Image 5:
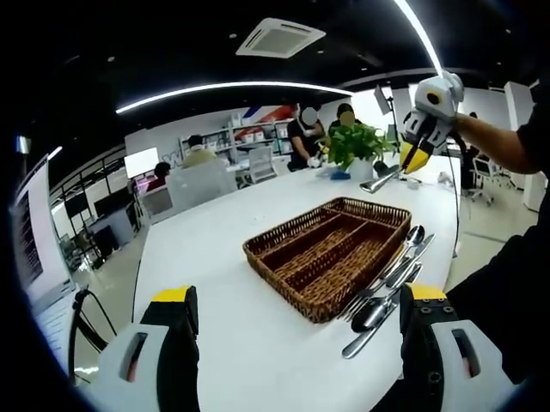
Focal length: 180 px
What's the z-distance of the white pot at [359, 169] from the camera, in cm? 84.7 cm
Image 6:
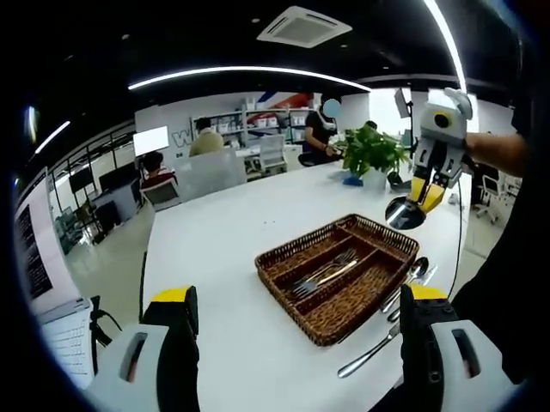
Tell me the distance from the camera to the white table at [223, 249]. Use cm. 53.1 cm
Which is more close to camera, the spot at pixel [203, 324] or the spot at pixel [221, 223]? the spot at pixel [203, 324]
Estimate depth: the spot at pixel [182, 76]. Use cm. 260.6 cm
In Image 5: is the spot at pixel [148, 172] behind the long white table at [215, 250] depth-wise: yes
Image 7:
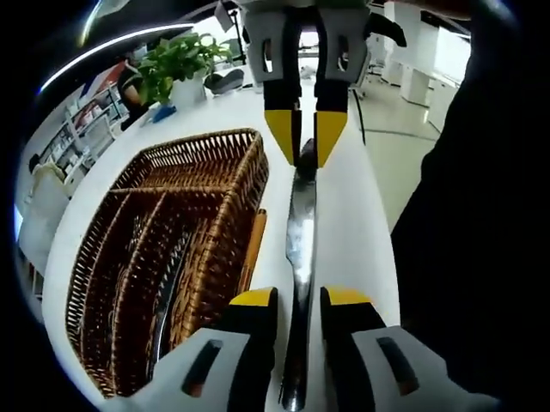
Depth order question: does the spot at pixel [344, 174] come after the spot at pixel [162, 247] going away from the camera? yes
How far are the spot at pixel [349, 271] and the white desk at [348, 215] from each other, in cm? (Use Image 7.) 5.8 cm
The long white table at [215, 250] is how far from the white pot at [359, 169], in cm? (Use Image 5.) 74.3 cm
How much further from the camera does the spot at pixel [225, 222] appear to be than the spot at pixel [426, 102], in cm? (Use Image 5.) 45.3 cm
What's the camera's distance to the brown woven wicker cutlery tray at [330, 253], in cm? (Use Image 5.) 34.0 cm
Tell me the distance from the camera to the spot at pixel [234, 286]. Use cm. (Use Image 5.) 32.7 cm
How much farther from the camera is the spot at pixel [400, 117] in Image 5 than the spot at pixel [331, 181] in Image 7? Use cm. 352.1 cm
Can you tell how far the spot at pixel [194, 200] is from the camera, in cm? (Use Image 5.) 109.3 cm
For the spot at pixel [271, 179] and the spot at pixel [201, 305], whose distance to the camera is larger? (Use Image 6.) the spot at pixel [271, 179]
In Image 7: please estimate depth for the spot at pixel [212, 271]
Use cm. 10.7 cm
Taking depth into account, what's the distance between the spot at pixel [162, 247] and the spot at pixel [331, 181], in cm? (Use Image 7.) 19.7 cm
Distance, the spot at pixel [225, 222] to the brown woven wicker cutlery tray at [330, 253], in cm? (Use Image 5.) 43.6 cm
